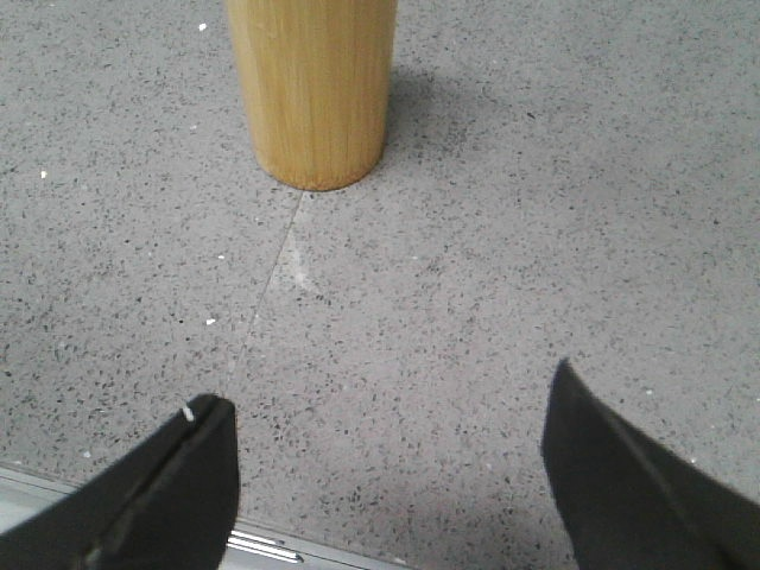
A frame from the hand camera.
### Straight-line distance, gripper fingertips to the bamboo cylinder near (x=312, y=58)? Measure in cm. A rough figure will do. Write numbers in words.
Nineteen centimetres

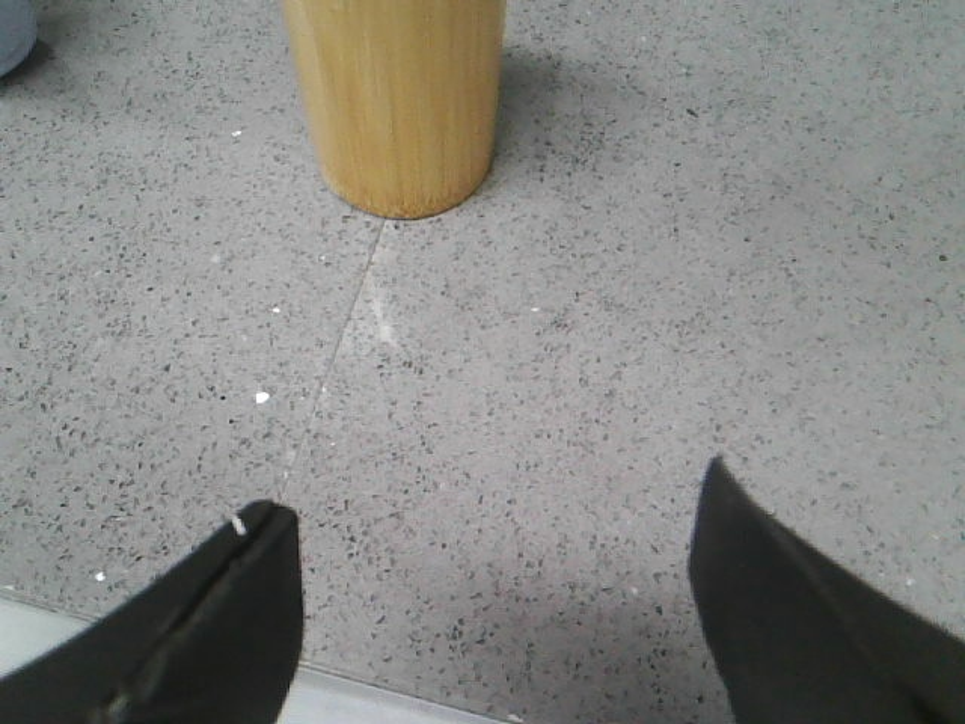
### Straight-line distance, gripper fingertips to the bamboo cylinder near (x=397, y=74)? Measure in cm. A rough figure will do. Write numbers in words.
Nineteen centimetres

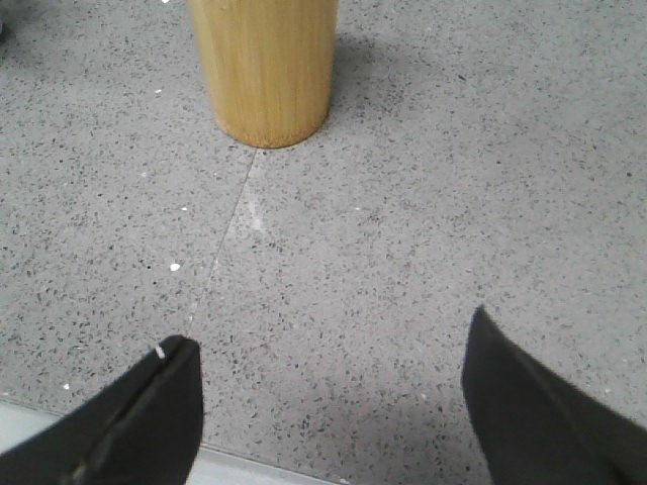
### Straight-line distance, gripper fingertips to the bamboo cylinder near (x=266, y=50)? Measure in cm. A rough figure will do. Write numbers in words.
Nineteen centimetres

